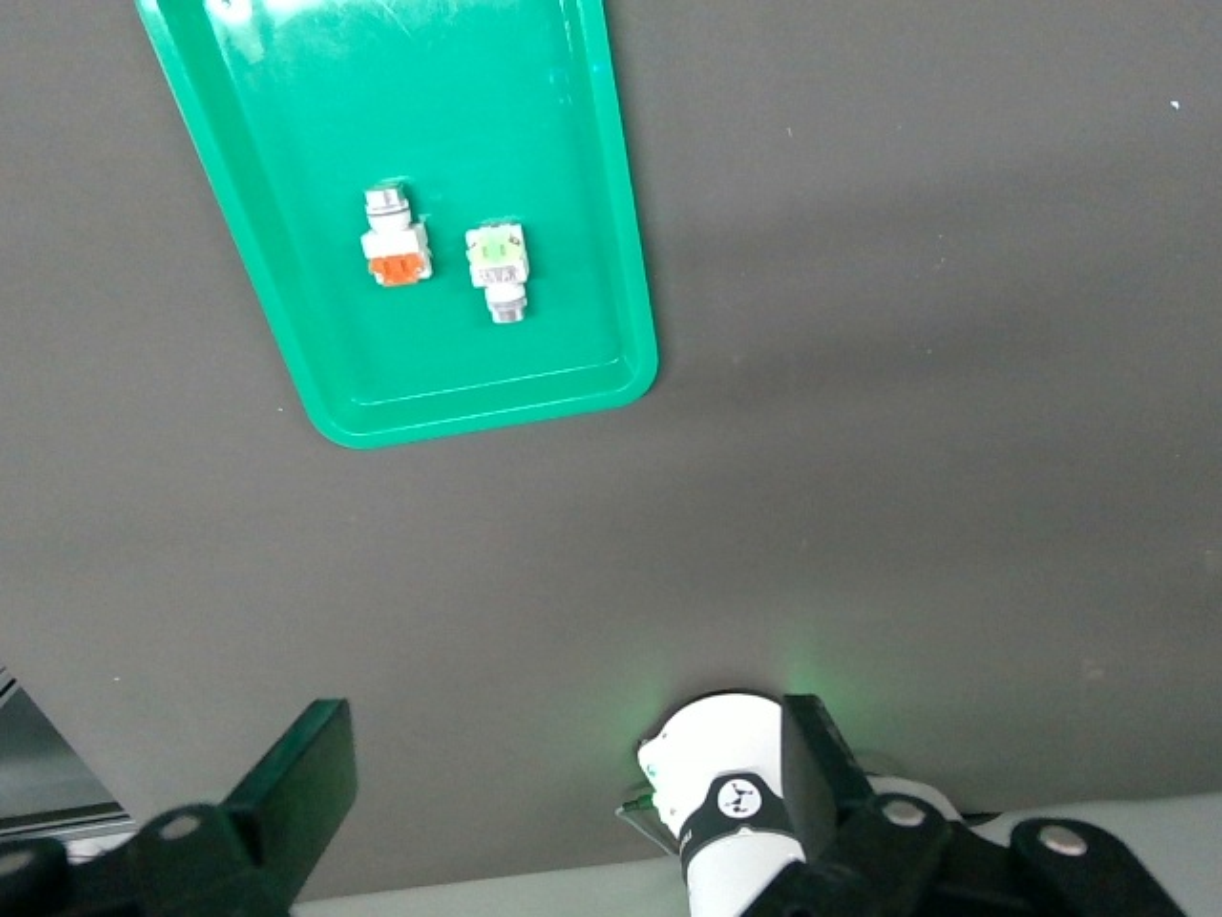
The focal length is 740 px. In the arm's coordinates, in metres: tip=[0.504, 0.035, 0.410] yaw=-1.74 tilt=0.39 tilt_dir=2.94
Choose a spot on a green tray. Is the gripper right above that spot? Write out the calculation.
Green tray: pixel (482, 104)
Spot straight below the gripper: (606, 288)
Error right in the picture ≈ -0.077 m
Error up in the picture ≈ 0.123 m
Picture right, in the arm's axes = (cos(yaw), sin(yaw)) = (cos(-1.74), sin(-1.74)) = (-0.168, -0.986)
Picture up, in the arm's axes = (-sin(yaw), cos(yaw)) = (0.986, -0.168)
Move = error right × picture right + error up × picture up = -0.077 × (-0.168, -0.986) + 0.123 × (0.986, -0.168) = (0.134, 0.055) m
Goal = tip + move = (0.504, 0.035) + (0.134, 0.055) = (0.638, 0.090) m
Length of the move = √(0.134² + 0.055²) = 0.145 m
Lined up (within 0.02 m)? 0.145 ≥ 0.02, so no
